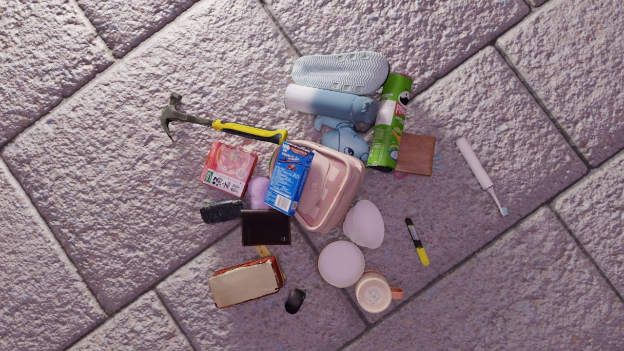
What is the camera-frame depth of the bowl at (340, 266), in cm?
108.5
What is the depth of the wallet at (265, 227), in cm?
110.4
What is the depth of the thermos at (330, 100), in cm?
107.3
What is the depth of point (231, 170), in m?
1.099
